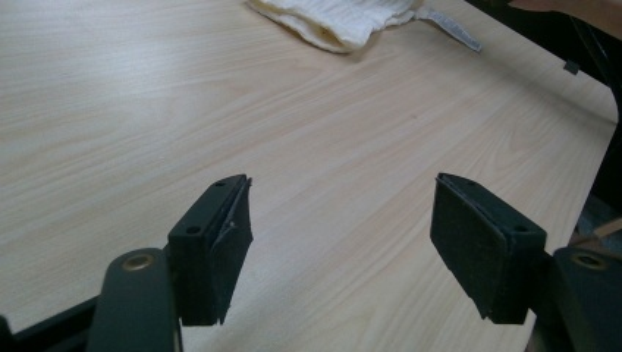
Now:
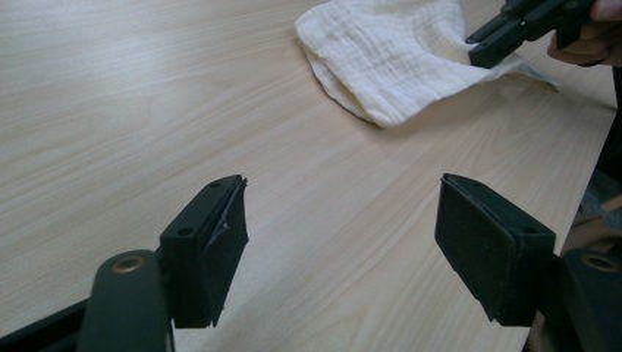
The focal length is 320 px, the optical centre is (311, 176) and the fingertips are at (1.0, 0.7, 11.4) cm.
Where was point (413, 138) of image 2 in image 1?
[422, 149]
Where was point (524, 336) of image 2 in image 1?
[523, 343]
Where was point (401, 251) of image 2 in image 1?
[408, 255]
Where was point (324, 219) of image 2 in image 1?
[336, 222]
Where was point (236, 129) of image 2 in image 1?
[253, 133]
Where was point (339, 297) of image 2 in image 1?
[349, 296]
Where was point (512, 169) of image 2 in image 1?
[513, 185]
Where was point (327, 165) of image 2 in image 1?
[340, 171]
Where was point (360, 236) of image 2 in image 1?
[369, 240]
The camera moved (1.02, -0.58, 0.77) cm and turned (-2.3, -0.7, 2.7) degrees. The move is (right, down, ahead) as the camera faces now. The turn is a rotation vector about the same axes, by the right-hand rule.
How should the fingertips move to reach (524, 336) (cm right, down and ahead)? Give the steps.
In image 1: (523, 343)
Lens distortion: small
Corrected for the turn = (523, 343) rotated by (2.3, 0.7, -2.7) degrees = (532, 318)
Parallax in y = 318 − 336 = -18 px
Pixels from centre = 318 − 176 = 142 px
Depth = (focal length × move down − pixels from centre × move ahead) / parallax = (320 × (-0.58) − 142 × 0.77) / (-18) = (-185.6 − 109.34) / (-18) = -294.94 / (-18) = 16.4 cm
Right of the camera ≈ 11.1 cm
Down from the camera ≈ 8.3 cm
Offset = (right, down, depth) − fingertips = (11.1, 8.3, 16.4) − (1.0, 0.7, 11.4) = (10.1, 7.6, 5.0) cm
If I closed now, would that point be between the fingertips? no
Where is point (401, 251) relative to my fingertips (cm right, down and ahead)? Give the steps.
In image 1: (408, 255)
Lens distortion: small
Corrected for the turn = (408, 255) rotated by (2.3, 0.7, -2.7) degrees = (415, 237)
Parallax in x = 415 − 401 = 14 px
Pixels from centre = 415 − 311 = 104 px
Depth = (focal length × move right − pixels from centre × move ahead) / parallax = (320 × 1.02 − 104 × 0.77) / 14 = (326.4 − 80.08) / 14 = 246.32 / 14 = 17.6 cm
Right of the camera = (x − centre x) × depth / focal length = (401 − 311) × 17.6 / 320 = 5.0 cm
Down from the camera = (y − centre y) × depth / focal length = (251 − 176) × 17.6 / 320 = 4.1 cm
Offset = (right, down, depth) − fingertips = (5.0, 4.1, 17.6) − (1.0, 0.7, 11.4) = (4.0, 3.4, 6.2) cm
If I closed now, would that point be between the fingertips? no
